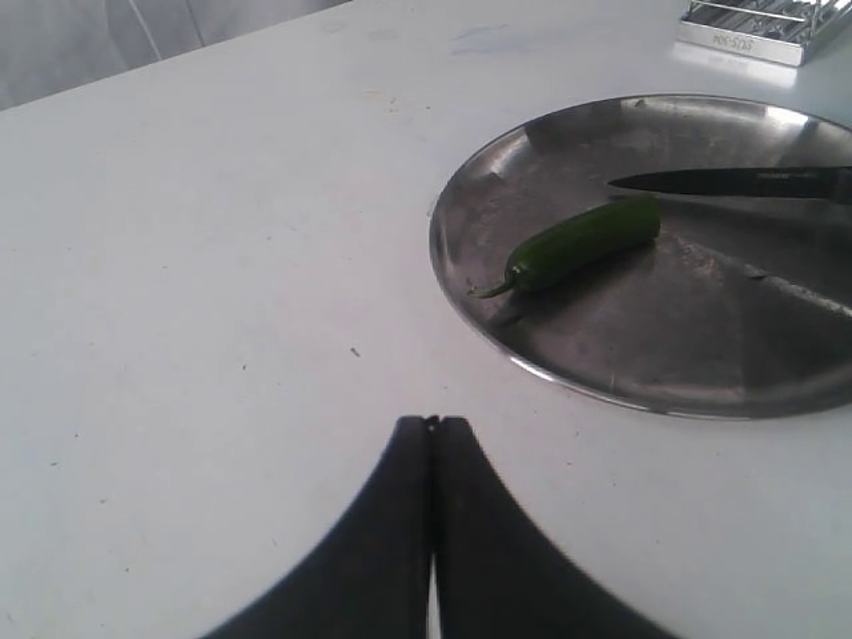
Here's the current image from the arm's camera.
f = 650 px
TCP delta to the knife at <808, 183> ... 20.5 centimeters to the right, 0.0 centimeters up, 25.4 centimeters forward
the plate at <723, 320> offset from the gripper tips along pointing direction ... 18.3 centimeters
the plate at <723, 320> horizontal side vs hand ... right
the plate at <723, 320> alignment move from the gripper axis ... 13.8 centimeters to the right, 5.0 centimeters down
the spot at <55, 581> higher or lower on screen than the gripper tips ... lower
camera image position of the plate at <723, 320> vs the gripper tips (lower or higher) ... higher
